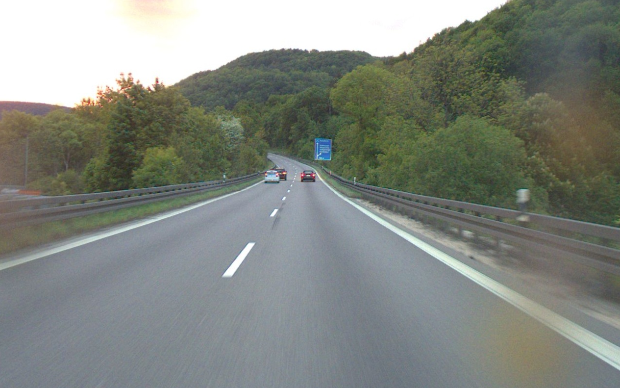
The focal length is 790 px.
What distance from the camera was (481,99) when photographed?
72614mm

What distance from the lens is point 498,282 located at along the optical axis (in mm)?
11948

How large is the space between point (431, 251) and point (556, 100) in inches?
2117

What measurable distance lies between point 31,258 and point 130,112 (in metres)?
57.7

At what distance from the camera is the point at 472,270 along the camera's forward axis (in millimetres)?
13544

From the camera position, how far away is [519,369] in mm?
6554

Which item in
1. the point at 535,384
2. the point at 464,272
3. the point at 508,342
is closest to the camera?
the point at 535,384

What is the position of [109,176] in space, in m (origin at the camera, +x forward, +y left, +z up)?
(71.56, 18.12, 1.47)

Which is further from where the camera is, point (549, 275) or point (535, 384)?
point (549, 275)

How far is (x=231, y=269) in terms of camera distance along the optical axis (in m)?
13.1

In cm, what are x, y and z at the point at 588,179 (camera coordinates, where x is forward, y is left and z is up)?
(6800, -2400, 123)

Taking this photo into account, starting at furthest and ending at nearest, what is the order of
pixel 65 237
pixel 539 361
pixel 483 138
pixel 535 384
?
pixel 483 138, pixel 65 237, pixel 539 361, pixel 535 384

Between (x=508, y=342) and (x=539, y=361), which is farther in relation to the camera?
(x=508, y=342)

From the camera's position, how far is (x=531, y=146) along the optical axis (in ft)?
213

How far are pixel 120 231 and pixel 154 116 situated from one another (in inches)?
2063

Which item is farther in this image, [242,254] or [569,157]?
[569,157]

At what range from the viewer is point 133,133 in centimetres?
6975

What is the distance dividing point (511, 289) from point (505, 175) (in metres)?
51.5

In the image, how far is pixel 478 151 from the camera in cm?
6096

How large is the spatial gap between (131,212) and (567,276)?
16.9m

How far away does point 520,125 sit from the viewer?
2665 inches

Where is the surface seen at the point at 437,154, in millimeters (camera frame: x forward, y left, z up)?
(61841, -9980, 2982)

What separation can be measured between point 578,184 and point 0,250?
189ft
